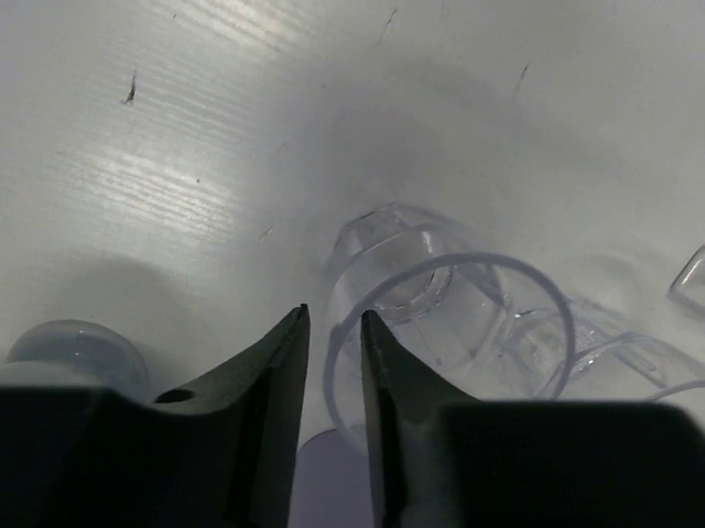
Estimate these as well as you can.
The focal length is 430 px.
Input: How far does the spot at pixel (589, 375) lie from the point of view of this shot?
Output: 26.8cm.
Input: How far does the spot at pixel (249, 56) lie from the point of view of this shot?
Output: 17.3cm.
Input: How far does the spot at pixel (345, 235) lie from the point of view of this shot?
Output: 20.9cm.
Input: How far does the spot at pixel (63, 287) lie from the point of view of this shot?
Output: 20.0cm.
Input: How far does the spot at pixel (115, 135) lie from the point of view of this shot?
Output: 17.8cm.
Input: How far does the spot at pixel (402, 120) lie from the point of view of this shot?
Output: 19.2cm.
